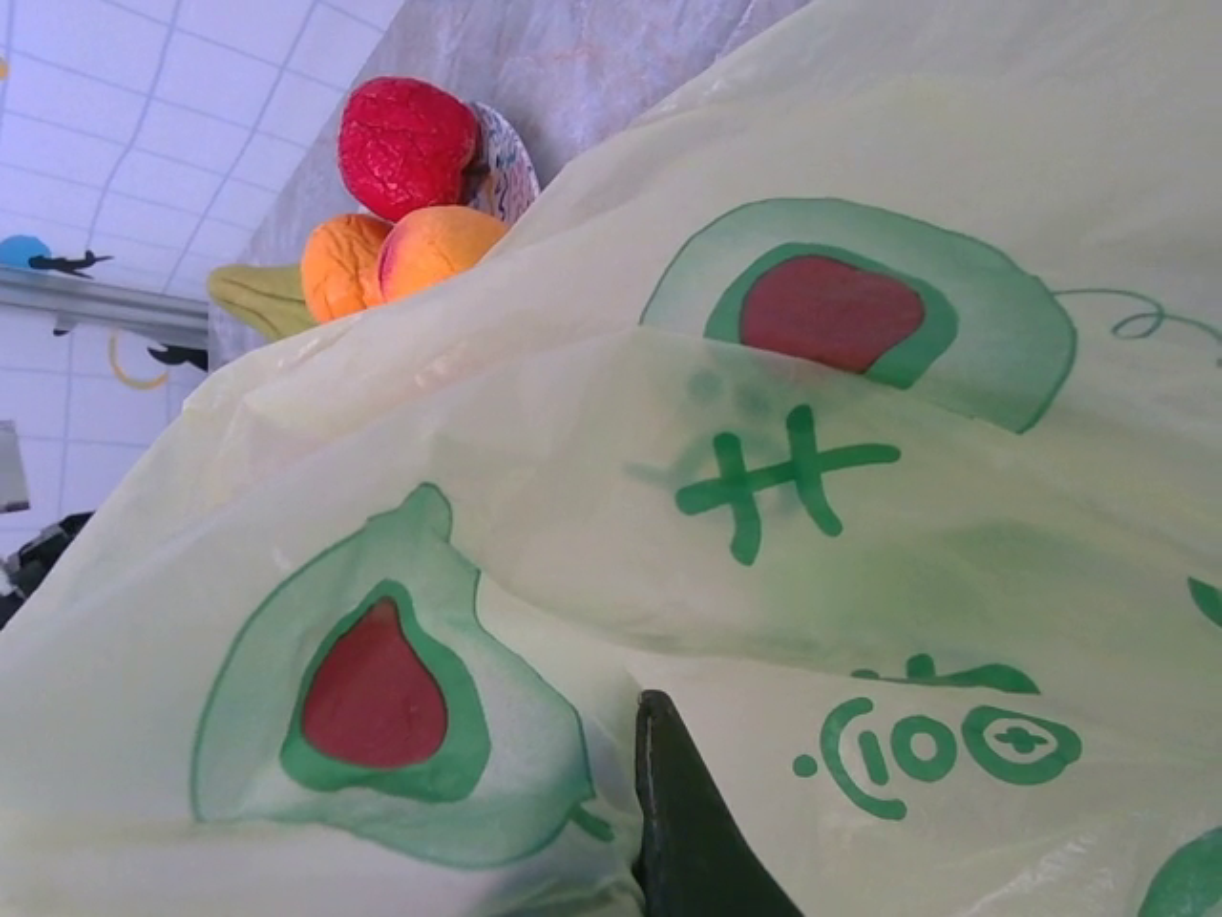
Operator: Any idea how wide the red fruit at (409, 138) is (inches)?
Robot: ~2.2 inches.
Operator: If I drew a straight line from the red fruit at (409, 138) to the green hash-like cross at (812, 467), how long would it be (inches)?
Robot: ~9.9 inches.
